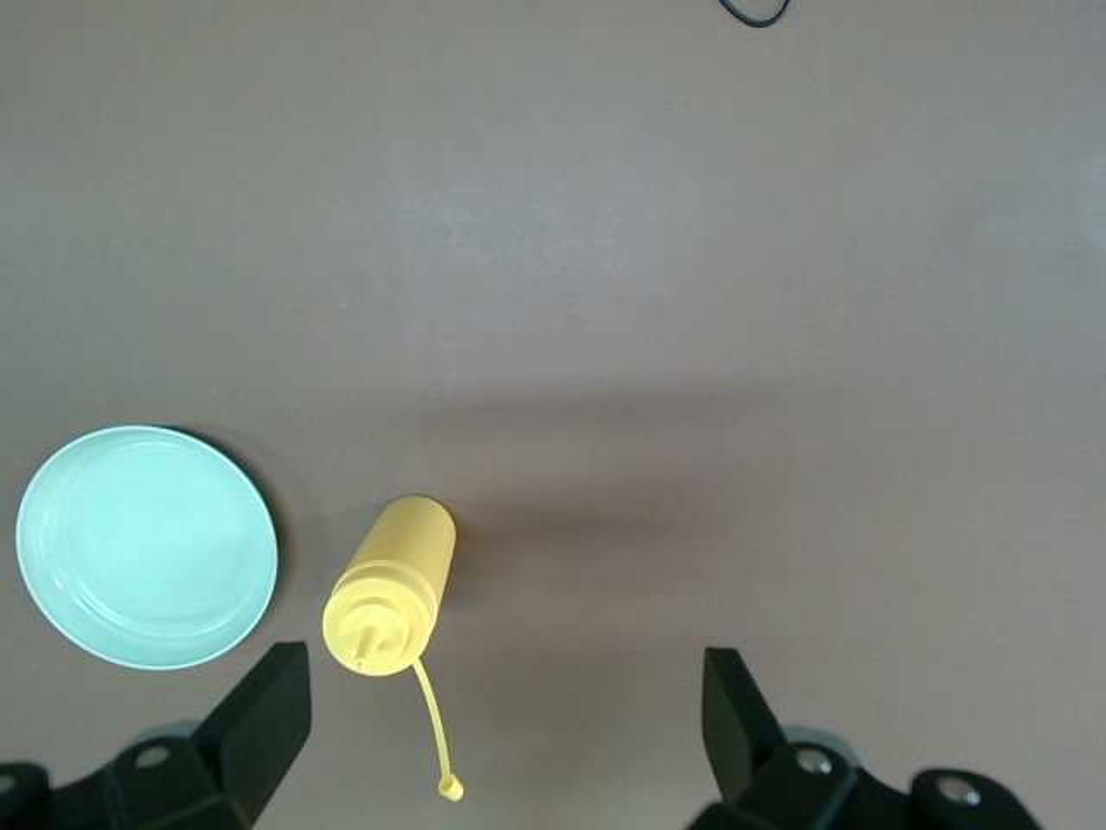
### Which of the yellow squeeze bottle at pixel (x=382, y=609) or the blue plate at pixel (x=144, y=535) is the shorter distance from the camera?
The yellow squeeze bottle.

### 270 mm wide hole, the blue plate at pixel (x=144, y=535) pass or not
Yes.

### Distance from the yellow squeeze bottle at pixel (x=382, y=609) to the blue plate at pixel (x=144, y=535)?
0.28 m.

